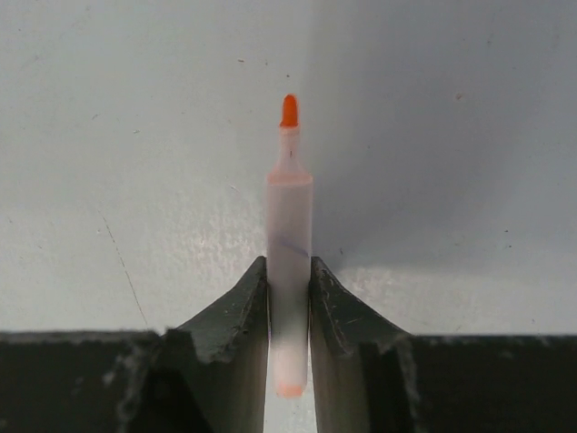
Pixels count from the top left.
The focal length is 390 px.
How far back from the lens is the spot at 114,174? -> About 0.163 m.
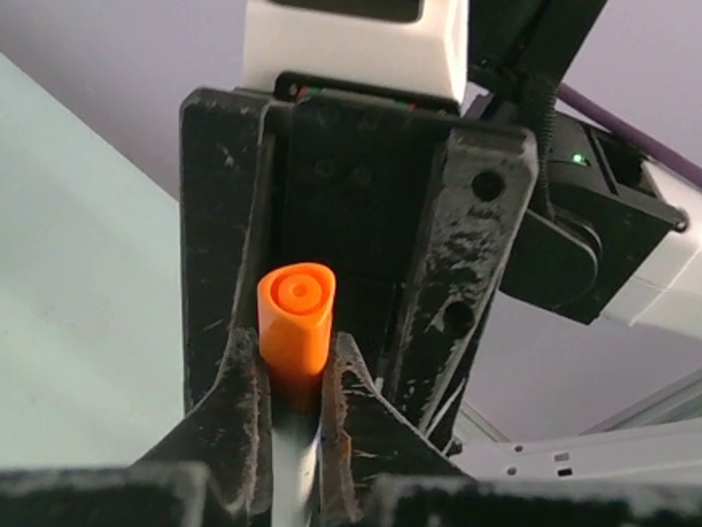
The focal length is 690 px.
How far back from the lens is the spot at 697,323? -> About 0.288 m.
